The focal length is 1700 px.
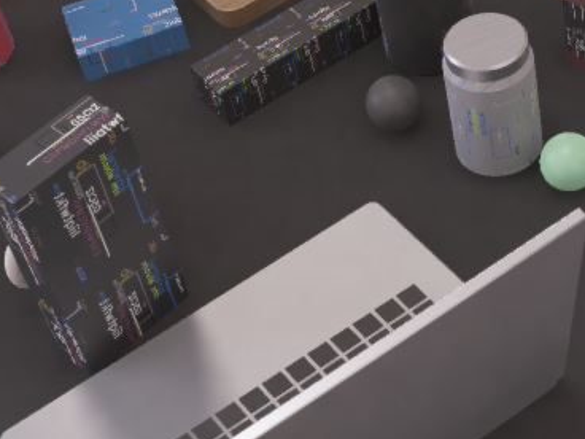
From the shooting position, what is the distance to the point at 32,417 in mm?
1177

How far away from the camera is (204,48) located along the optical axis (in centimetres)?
142.2

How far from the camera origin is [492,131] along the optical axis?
48.11 inches

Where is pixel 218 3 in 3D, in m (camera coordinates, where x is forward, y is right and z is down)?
(1.453, -0.062, -0.182)

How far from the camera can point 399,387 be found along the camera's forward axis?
96.3 centimetres

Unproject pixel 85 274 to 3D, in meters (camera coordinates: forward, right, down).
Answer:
(1.152, -0.138, 0.037)

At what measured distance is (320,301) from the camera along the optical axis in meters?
1.199

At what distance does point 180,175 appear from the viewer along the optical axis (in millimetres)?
1326

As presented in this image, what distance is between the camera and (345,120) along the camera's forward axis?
1.335 m

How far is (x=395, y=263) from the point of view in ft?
3.968

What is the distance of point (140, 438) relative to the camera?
114.7 centimetres
